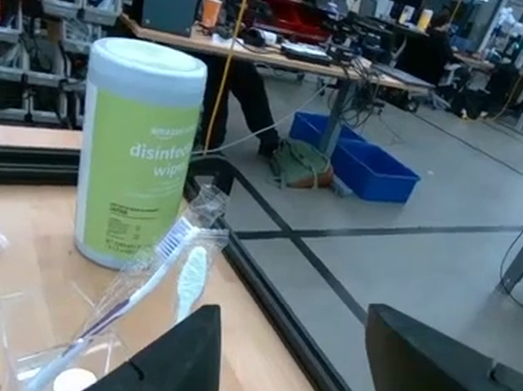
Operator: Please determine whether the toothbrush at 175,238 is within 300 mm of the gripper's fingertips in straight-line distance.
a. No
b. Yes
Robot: b
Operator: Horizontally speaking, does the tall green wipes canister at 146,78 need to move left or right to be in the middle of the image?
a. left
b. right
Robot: b
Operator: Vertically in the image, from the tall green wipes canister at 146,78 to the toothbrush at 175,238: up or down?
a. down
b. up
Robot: a
